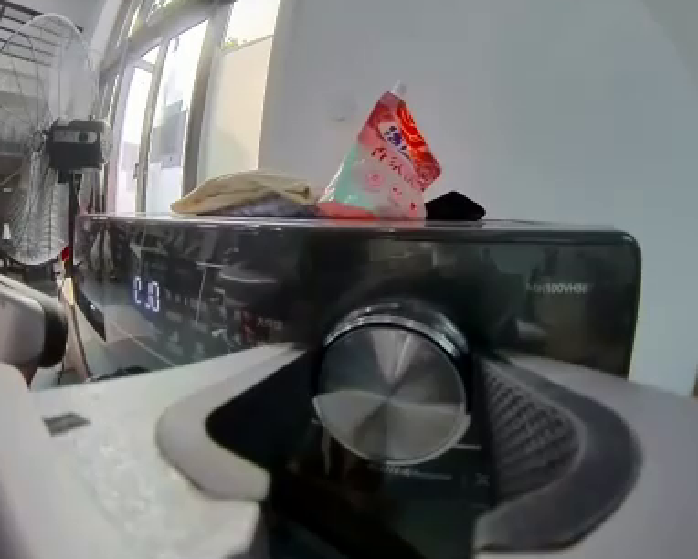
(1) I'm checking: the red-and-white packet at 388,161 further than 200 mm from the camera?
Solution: Yes
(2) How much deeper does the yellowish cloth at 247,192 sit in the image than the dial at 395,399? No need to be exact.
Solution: 319 mm
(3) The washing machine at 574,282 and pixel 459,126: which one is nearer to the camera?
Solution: The washing machine at 574,282
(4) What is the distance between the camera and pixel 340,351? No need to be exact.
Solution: 100 mm
